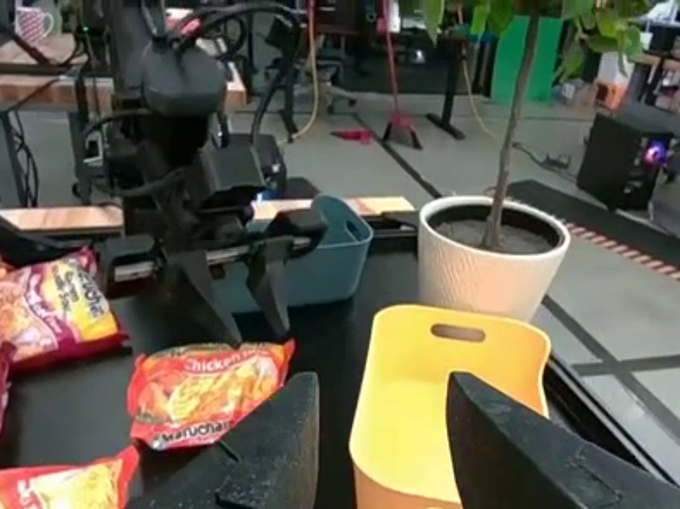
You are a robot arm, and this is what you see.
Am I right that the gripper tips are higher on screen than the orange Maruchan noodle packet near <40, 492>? Yes.
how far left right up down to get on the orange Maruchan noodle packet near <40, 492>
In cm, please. It needs 19.3 cm to the left and 16.6 cm down.
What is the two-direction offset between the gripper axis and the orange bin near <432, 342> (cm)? The alignment correction needed for the orange bin near <432, 342> in the end effector's frame is 6.6 cm to the right and 14.3 cm down.
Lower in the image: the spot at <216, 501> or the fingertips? The spot at <216, 501> is lower in the image.
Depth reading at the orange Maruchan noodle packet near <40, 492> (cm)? About 33.8 cm from the camera.
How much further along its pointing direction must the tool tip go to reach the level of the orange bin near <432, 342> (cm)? Approximately 35.4 cm.
